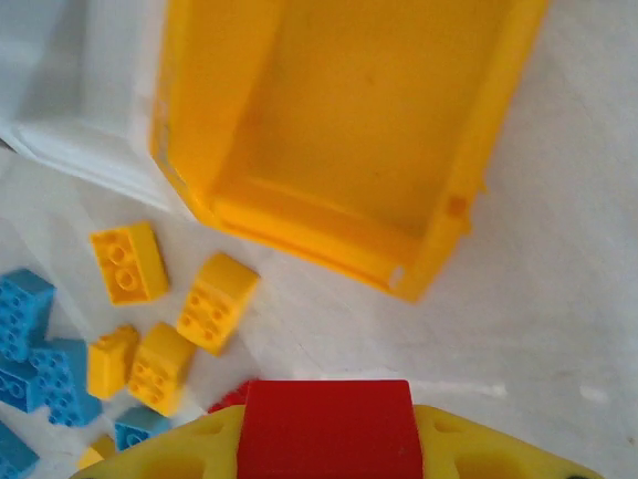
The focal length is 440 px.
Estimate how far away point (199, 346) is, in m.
0.269
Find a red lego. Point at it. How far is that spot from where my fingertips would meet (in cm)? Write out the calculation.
Where the fingertips would meet: at (329, 430), depth ≈ 9.3 cm
Red lego: at (331, 459), depth ≈ 6.7 cm
Forward = object depth − fingertip depth = 6.7 − 9.3 = -2.6 cm
Right of the fingertips ≈ 0.0 cm
Down from the fingertips ≈ -0.5 cm
Distance = √(forward² + right² + down²) = √((-2.6)² + 0.0² + (-0.5)²) = 2.6 cm
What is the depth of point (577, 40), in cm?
18.1
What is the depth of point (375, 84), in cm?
20.8
